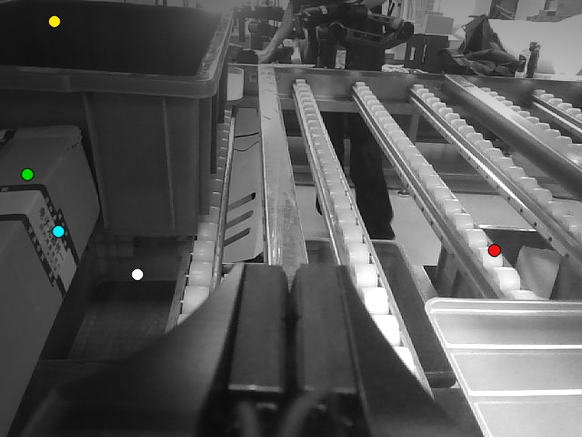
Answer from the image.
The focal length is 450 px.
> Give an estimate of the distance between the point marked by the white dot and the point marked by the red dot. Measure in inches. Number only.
34.9
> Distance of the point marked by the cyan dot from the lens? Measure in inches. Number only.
14.2
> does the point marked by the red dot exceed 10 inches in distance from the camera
Yes
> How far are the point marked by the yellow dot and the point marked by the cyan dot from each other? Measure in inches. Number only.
21.5
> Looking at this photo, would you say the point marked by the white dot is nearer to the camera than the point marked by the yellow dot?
No
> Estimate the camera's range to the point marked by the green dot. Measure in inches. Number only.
13.0
